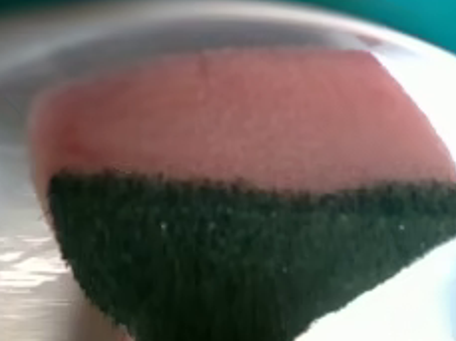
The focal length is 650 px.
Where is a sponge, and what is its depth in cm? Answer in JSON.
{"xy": [245, 176], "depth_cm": 7.9}
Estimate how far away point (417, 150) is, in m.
0.084
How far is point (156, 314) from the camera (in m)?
0.075
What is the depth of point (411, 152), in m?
0.084
